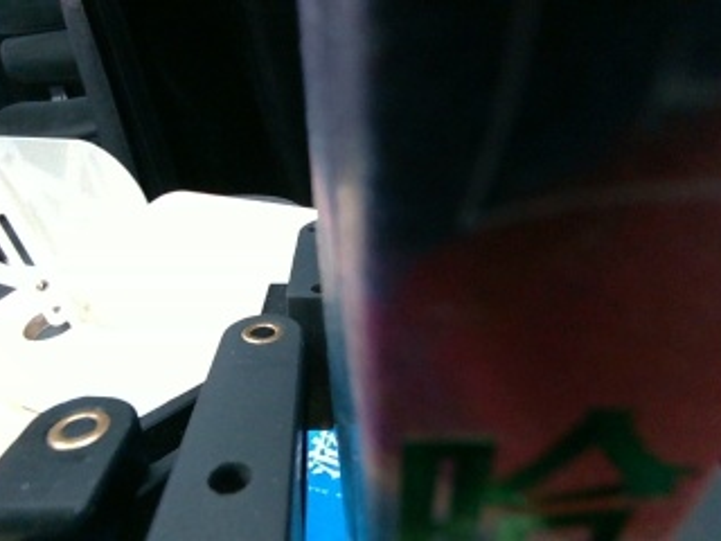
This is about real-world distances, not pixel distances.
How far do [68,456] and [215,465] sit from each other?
18 mm

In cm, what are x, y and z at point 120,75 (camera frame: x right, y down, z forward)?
(-64.6, -52.5, 129.9)

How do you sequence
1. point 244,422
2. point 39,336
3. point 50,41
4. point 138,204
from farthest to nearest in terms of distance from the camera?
point 50,41
point 39,336
point 138,204
point 244,422

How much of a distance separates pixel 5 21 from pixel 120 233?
2.179 metres

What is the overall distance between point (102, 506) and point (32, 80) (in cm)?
242.7

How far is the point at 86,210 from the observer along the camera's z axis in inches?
12.75

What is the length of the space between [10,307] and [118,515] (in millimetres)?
497

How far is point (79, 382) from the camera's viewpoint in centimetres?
36.2

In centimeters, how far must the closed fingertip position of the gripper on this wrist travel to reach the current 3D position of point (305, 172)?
134.3

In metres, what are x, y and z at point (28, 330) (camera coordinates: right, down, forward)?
(-0.292, 0.052, 0.422)

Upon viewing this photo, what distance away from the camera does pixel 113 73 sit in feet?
4.258

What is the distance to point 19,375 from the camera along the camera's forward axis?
14.74 inches

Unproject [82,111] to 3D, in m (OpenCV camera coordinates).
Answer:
(-1.022, -0.584, 1.770)

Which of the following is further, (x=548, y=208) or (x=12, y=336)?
(x=12, y=336)

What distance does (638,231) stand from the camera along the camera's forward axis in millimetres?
40

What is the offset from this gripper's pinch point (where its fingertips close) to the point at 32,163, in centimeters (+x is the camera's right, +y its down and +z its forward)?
(-22.3, -7.2, 20.4)

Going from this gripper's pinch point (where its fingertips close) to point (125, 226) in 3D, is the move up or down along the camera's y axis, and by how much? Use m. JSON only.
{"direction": "up", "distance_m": 0.031}

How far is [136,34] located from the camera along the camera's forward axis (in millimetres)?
1310

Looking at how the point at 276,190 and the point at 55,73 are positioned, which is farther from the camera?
the point at 55,73

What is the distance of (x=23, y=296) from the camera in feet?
1.522

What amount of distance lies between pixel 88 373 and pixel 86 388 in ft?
0.059

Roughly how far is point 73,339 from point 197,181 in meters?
1.236

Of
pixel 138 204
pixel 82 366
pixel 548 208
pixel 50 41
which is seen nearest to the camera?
pixel 548 208

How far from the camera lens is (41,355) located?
0.392 metres

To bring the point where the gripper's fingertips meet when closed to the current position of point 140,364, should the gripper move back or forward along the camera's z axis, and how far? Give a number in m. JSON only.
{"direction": "forward", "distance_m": 0.261}

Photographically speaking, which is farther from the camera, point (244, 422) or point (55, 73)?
point (55, 73)

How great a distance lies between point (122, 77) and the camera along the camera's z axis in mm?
1302
